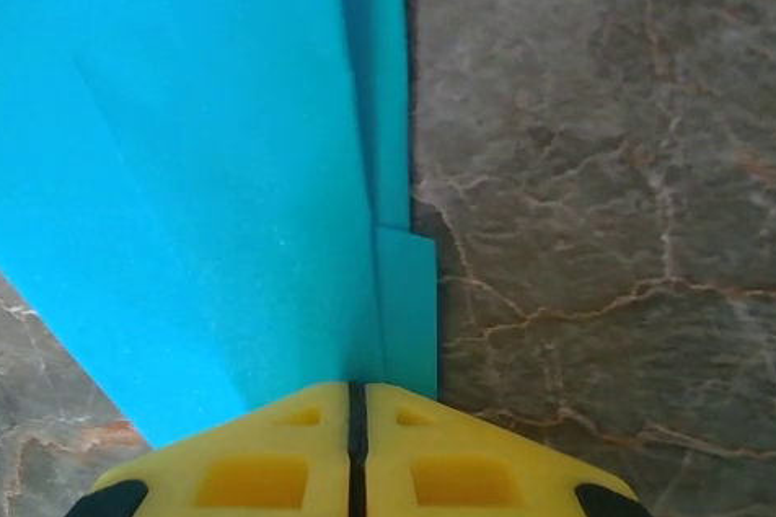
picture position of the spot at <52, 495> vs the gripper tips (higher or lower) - Lower
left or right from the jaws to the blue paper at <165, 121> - Left
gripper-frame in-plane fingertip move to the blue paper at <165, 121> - 2.8 centimeters to the left, then 4.0 centimeters up
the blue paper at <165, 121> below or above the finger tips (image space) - Above
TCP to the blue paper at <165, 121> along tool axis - 1.6 centimeters
